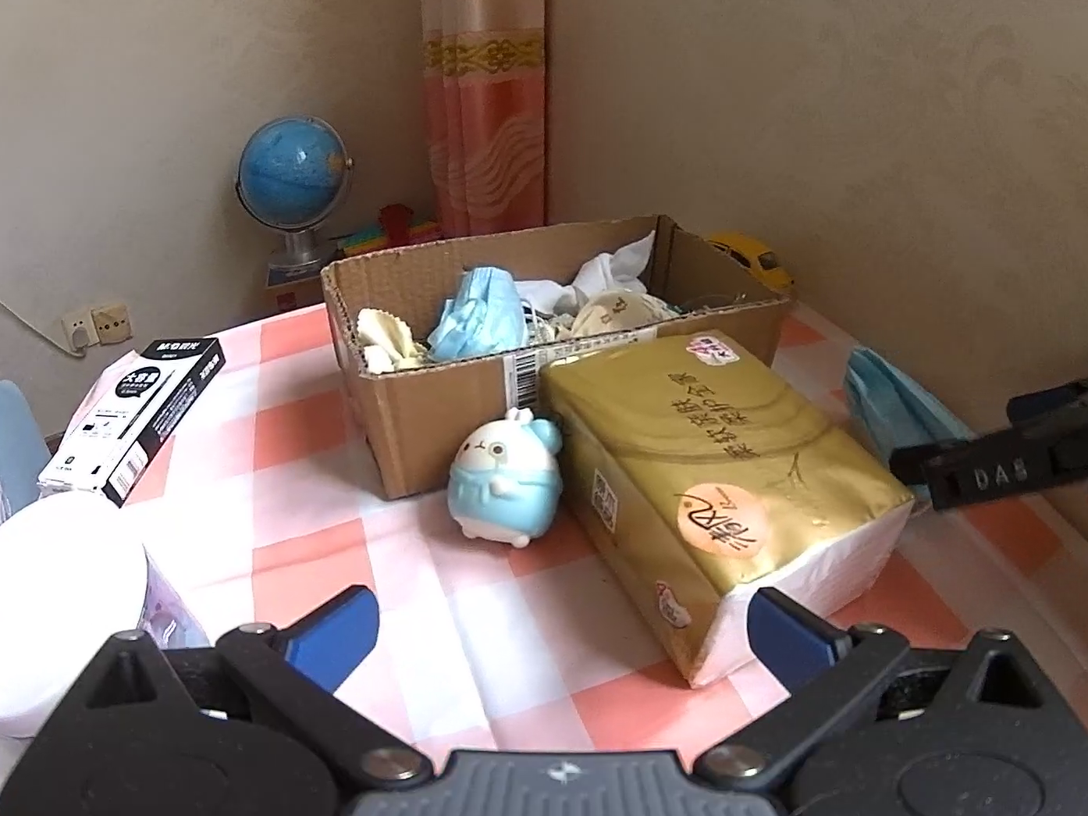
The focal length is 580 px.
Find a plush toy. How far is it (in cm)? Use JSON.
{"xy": [502, 477], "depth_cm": 21.6}
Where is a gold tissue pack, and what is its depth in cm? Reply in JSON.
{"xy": [710, 484], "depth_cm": 18.7}
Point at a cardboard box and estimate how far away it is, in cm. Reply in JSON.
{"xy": [108, 449], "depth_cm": 26.0}
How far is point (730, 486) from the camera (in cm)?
18.6
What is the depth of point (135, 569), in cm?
14.8
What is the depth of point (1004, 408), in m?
0.292
